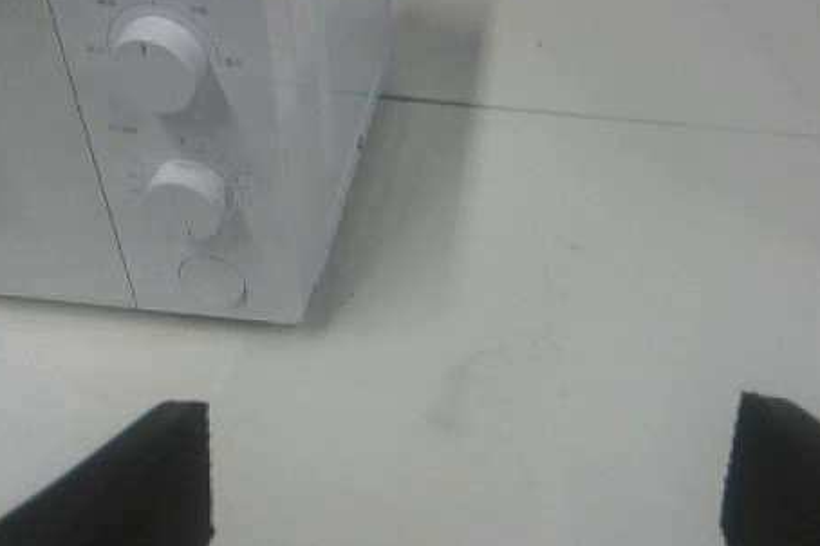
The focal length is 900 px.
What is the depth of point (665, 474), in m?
0.460
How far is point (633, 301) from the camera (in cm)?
54.7
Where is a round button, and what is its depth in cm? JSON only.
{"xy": [214, 282], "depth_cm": 47.9}
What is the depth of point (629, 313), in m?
0.540
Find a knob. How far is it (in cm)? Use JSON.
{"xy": [163, 64], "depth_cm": 36.8}
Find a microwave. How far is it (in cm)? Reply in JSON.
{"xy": [141, 15], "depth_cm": 37.2}
